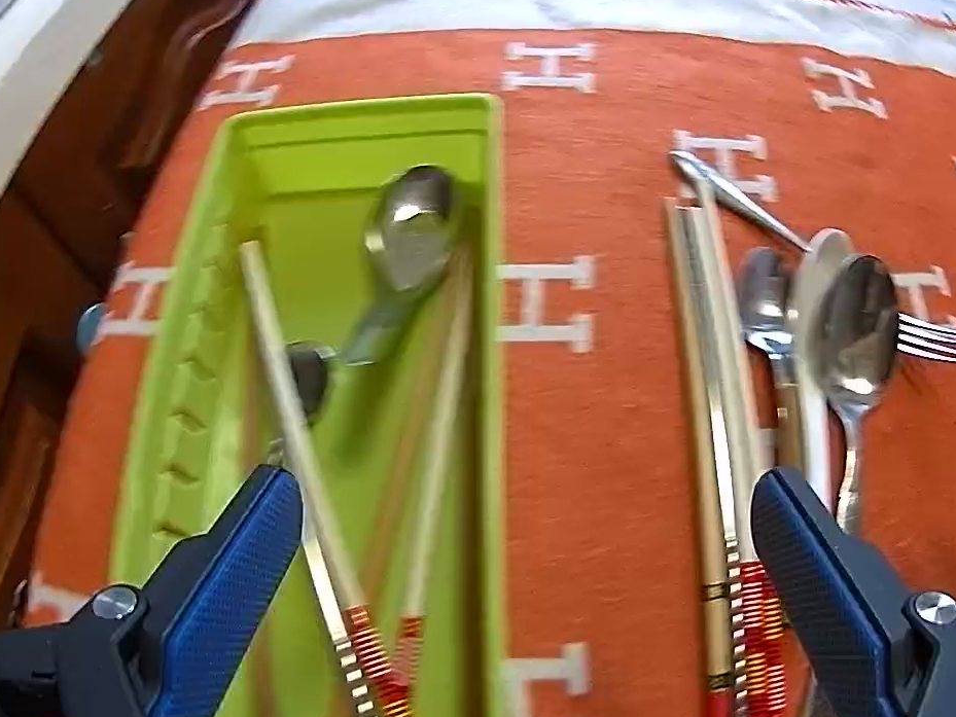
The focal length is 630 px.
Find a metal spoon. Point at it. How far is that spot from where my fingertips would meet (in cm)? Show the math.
Where the fingertips would meet: pixel (517, 472), depth ≈ 13.1 cm
Metal spoon: pixel (410, 232), depth ≈ 25.2 cm
Forward = object depth - fingertip depth = 25.2 - 13.1 = 12.1 cm
Right of the fingertips ≈ -4.3 cm
Down from the fingertips ≈ -6.5 cm
Total distance = √(forward² + right² + down²) = √(12.1² + (-4.3)² + (-6.5)²) = 14.4 cm
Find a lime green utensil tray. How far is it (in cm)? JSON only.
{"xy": [295, 181], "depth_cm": 27.2}
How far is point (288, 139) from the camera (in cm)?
25.5
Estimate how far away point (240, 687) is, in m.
0.17
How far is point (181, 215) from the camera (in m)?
0.28
